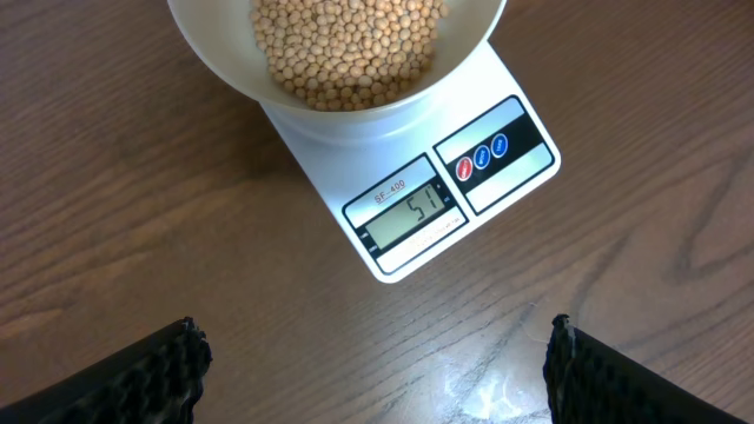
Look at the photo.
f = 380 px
**Question:** open gripper how much for the display? Answer in mm.
**Answer:** Probably around 19 mm.

**Question:** I'm curious how long the display is. Answer in mm.
**Answer:** Maybe 51 mm.

**Question:** Find the real distance, not the image one, between the scale seen at (415, 184) and the display seen at (417, 207). Answer in mm.
**Answer:** I'd say 16 mm.

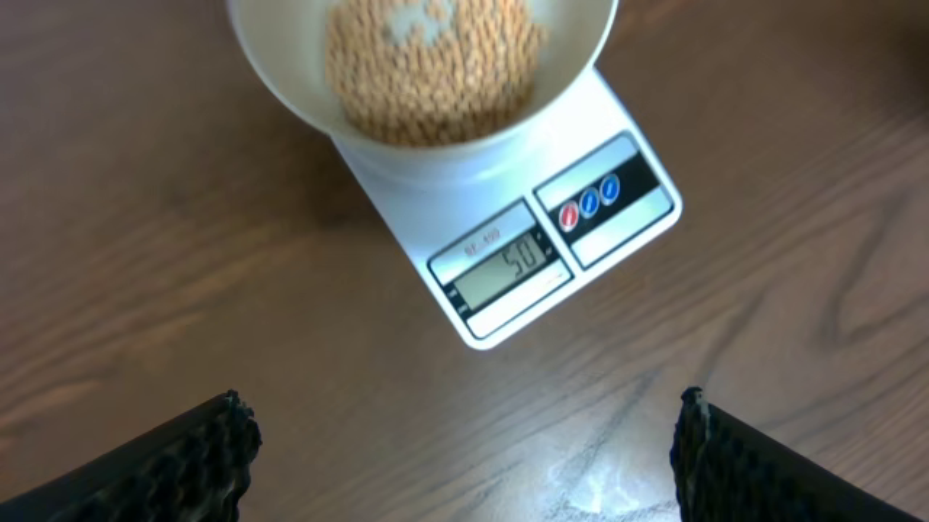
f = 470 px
**Question:** Find the real distance, not the image one, between the display seen at (517, 261) and the scale seen at (511, 234). Answer in mm.
**Answer:** I'd say 16 mm.

